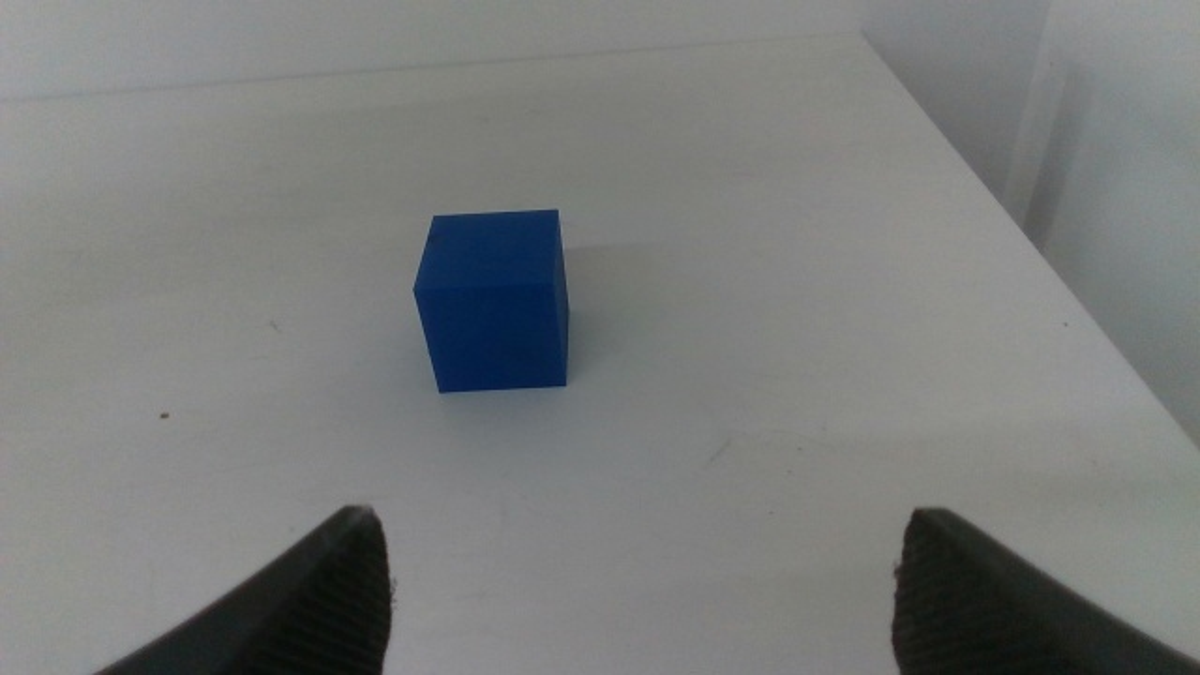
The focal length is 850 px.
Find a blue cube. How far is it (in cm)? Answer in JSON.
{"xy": [494, 299], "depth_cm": 30.3}
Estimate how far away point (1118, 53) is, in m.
0.522
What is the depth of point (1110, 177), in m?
0.545
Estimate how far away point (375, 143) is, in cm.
51.6
